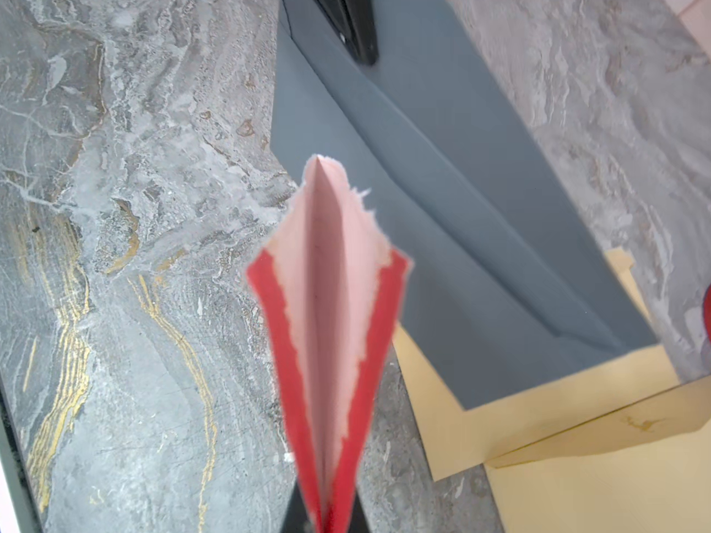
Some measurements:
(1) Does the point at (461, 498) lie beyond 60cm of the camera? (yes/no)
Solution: No.
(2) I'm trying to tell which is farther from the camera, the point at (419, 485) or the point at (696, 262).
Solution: The point at (696, 262).
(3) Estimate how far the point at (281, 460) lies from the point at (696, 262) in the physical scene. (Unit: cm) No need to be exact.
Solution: 38cm.
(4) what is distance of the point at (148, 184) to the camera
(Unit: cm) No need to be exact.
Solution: 27cm.
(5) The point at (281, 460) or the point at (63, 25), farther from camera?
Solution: The point at (63, 25).
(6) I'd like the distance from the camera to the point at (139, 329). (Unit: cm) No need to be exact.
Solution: 24cm.
